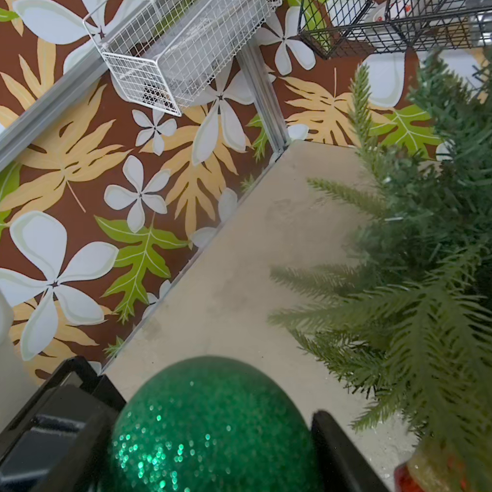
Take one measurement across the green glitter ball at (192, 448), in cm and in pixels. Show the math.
Physical size ≈ 4.7 cm
Opposite edges: (110, 448), (313, 448)
Size in the image = 313 - 110 = 203 px
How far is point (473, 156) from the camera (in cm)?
16.4
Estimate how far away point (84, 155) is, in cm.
58.0
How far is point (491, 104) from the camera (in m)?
0.17
